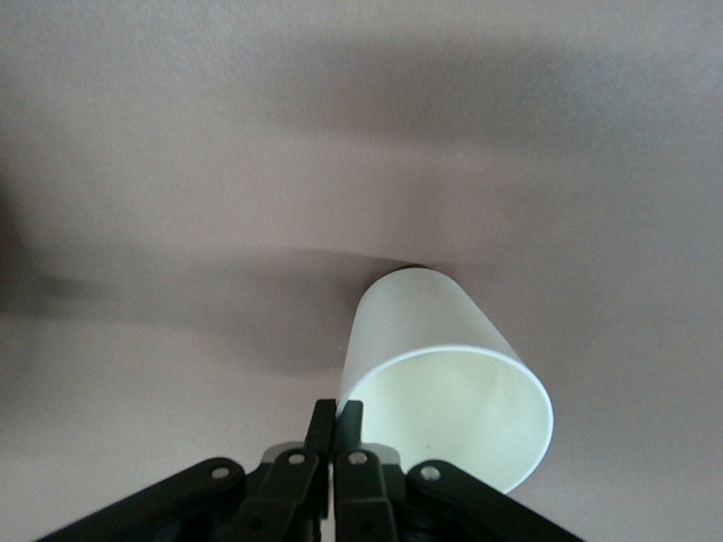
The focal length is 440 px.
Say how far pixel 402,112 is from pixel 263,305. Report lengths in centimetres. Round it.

Straight line: 11 centimetres.

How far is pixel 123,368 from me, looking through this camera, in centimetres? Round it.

Roughly 24 centimetres.

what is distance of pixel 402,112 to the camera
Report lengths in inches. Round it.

About 7 inches.

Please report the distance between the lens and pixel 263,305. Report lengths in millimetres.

Approximately 223 millimetres.

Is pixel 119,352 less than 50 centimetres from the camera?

Yes

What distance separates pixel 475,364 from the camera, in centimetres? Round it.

Its depth is about 22 centimetres.

